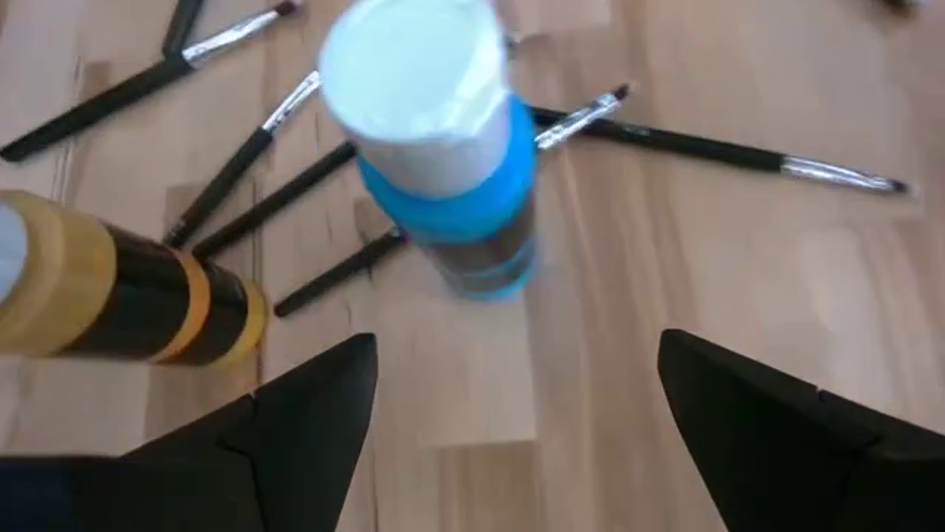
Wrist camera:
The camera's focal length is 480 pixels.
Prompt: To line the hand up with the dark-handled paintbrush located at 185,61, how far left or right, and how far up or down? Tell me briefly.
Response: That's 135 mm left and 66 mm up.

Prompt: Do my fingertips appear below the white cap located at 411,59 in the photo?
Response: Yes.

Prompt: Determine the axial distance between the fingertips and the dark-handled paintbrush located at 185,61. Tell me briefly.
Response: That'd be 120 mm.

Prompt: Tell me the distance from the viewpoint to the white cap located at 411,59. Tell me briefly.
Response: The camera is 71 mm from the white cap located at 411,59.

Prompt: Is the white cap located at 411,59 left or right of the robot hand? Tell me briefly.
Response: The white cap located at 411,59? left.

